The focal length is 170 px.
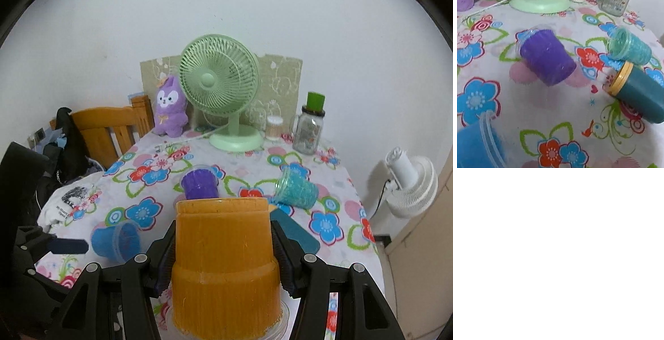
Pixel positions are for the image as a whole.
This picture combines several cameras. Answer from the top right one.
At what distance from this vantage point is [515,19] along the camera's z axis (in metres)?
0.401

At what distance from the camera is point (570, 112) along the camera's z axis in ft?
0.846

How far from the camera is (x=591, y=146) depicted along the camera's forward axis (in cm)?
23.0

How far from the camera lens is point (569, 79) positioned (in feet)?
0.981

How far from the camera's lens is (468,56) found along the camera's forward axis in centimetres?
30.3

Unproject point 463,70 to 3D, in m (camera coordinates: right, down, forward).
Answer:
(-0.174, -0.034, 0.280)

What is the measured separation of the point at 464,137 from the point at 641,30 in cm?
54.8

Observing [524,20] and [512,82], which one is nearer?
[512,82]

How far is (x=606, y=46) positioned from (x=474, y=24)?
0.319m

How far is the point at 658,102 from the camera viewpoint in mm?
247

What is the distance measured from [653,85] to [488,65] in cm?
28.7

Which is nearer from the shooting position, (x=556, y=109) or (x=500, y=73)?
(x=556, y=109)

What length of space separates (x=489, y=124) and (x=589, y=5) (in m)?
0.507

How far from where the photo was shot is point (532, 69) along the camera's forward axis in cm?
29.9

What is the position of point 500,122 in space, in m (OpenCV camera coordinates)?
(-0.085, 0.052, 0.229)

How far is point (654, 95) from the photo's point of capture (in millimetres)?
250

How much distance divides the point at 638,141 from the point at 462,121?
278 mm

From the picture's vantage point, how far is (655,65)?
388mm

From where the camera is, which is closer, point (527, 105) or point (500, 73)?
point (527, 105)

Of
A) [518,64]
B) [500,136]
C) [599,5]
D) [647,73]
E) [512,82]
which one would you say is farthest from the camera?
[599,5]

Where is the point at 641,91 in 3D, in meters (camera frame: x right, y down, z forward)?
(0.127, 0.006, 0.252)

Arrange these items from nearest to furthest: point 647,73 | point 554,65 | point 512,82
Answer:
point 554,65 → point 512,82 → point 647,73

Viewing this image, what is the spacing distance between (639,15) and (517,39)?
593 millimetres
